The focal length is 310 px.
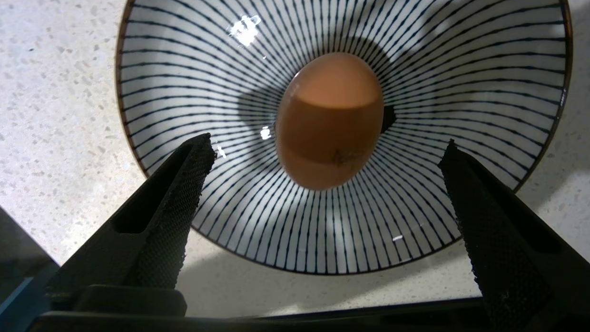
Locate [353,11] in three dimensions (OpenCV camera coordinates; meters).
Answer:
(0.025, -0.065, 0.129)

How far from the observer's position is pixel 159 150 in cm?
15.3

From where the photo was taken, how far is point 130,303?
0.193ft

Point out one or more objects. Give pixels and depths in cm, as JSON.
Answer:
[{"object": "striped bowl", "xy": [182, 56], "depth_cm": 14.0}]

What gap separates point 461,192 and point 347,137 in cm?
4.5

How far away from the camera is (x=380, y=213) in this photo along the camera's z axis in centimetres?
18.5

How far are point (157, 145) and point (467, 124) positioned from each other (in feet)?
0.498

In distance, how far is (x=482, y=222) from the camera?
92mm

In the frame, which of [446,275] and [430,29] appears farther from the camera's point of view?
[446,275]

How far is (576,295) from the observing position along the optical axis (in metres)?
0.064

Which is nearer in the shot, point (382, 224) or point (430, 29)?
point (430, 29)

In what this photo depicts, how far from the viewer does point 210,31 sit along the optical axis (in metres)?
0.135

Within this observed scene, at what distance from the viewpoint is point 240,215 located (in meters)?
0.184

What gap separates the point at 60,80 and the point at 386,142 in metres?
0.176

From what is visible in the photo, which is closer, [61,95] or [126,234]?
[126,234]

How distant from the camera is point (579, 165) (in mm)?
178

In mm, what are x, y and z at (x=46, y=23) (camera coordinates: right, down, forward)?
(-118, -68, 147)

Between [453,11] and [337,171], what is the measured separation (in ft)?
0.259
